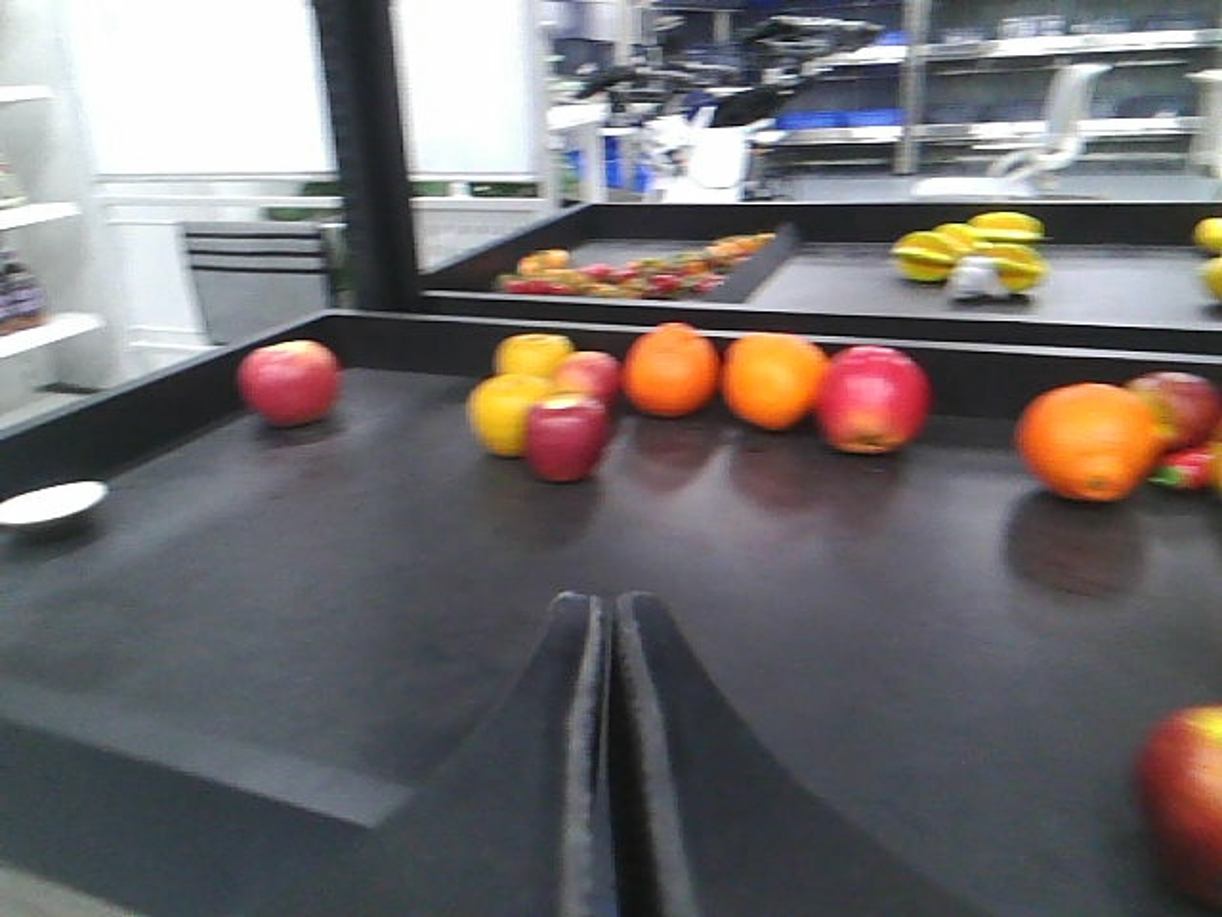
The red apple near column 871, row 409: how wide? No need to be exact. Don't use digits.
Answer:
Ten centimetres
Camera-to-red apple near column 871, row 409 range? No need to be exact. Don't use digits.
Answer:
Eighty-two centimetres
How far apart are the orange near column 1089, row 440 and the red apple near column 871, row 409 in real space, point to point? No need to be exact. Don't use digits.
Answer:
Seventeen centimetres
